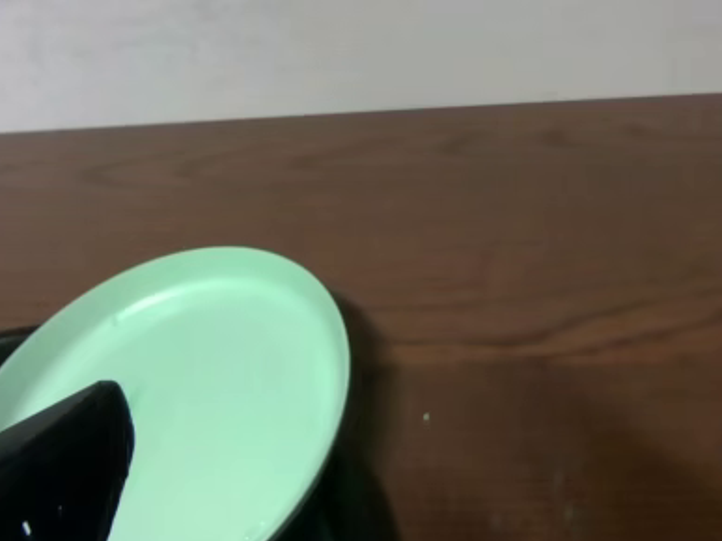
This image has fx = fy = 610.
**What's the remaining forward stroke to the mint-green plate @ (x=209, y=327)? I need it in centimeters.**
roughly 19.0 cm

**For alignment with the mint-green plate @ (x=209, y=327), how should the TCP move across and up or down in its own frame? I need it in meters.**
0.110 m to the left / 0.115 m down

